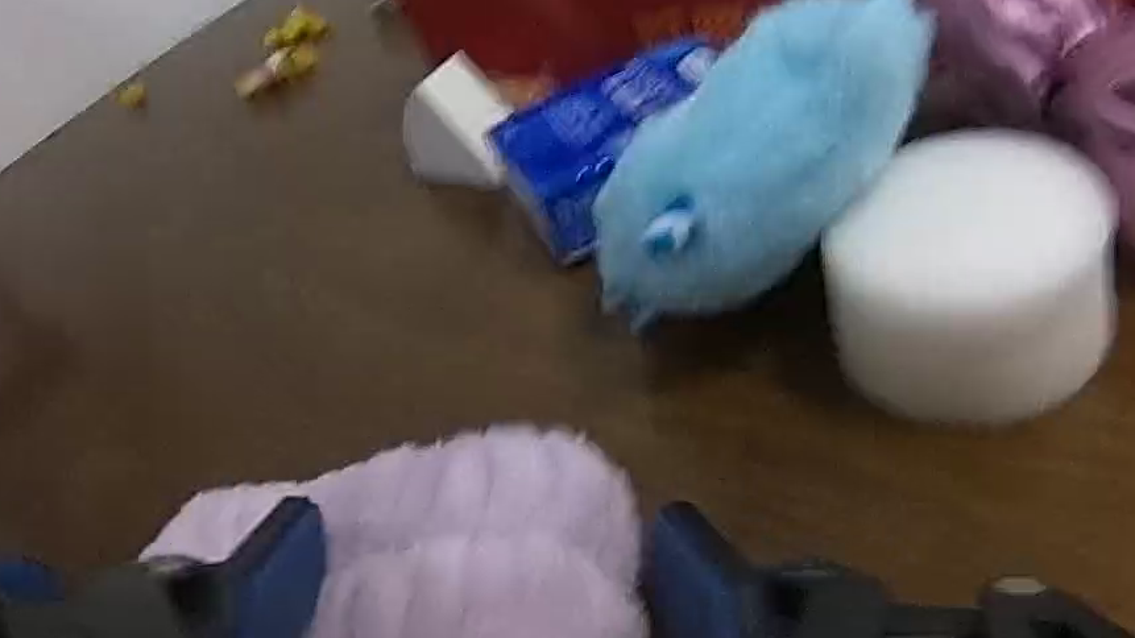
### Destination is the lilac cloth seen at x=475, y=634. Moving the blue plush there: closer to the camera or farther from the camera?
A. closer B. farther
A. closer

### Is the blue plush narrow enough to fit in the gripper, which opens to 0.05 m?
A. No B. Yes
B. Yes

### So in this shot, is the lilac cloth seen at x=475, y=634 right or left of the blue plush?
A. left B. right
A. left

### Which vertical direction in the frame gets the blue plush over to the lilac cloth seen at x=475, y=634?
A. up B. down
B. down

